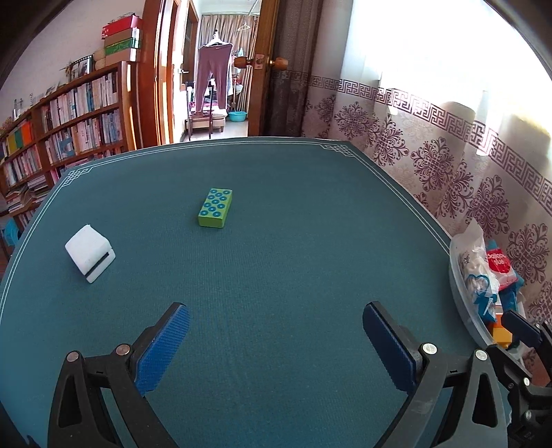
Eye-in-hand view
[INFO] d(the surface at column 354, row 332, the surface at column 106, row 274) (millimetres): 258
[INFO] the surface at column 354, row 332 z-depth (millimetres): 171
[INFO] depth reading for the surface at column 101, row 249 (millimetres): 164
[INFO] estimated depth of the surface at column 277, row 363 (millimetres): 147
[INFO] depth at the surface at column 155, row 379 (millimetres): 63
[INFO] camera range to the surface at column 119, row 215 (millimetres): 233
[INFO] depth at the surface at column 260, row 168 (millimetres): 351
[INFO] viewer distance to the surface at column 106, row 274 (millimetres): 171
